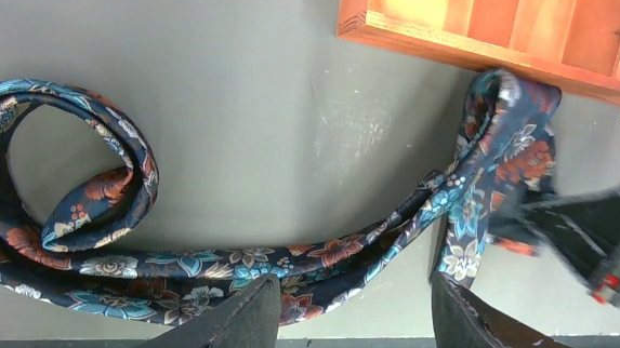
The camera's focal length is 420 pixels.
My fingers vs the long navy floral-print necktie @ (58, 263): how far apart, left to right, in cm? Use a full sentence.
The side offset from the fingertips to the long navy floral-print necktie @ (58, 263) works out to 14 centimetres to the left.

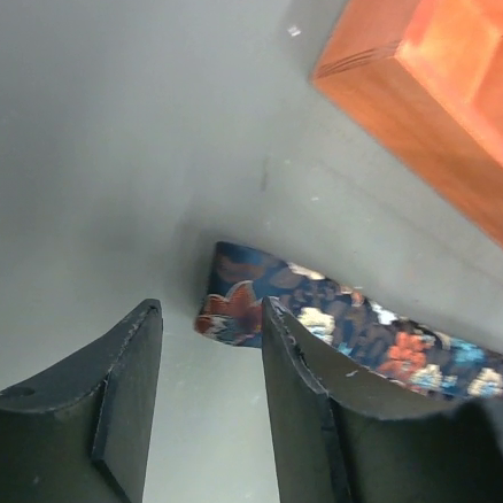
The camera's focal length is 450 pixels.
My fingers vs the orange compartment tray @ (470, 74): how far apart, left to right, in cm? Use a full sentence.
The side offset from the fingertips to the orange compartment tray @ (470, 74) works out to 13 centimetres to the right.

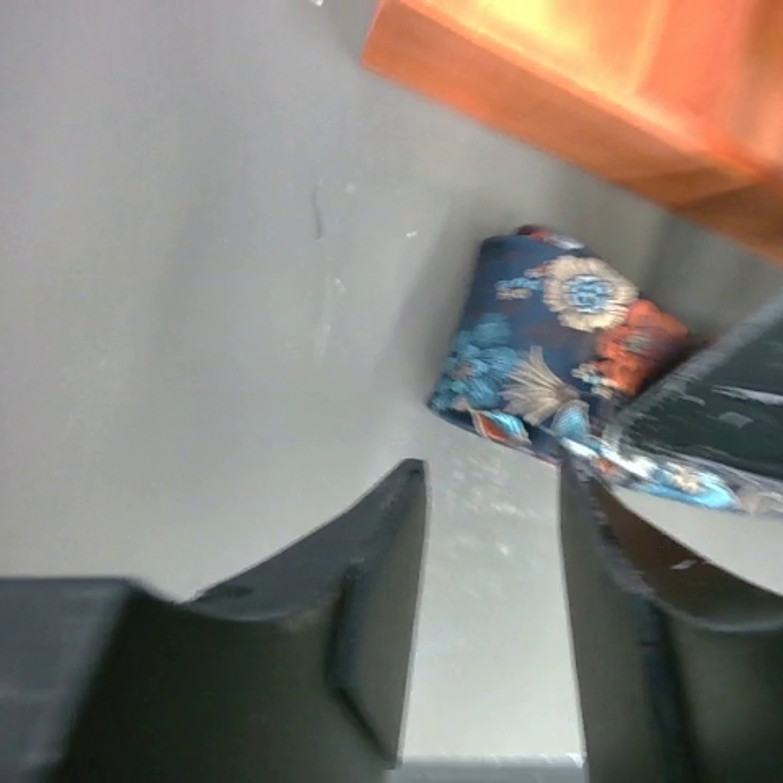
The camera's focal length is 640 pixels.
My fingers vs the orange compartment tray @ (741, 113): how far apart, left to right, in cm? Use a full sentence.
The side offset from the fingertips to the orange compartment tray @ (741, 113) works out to 9 centimetres to the right.

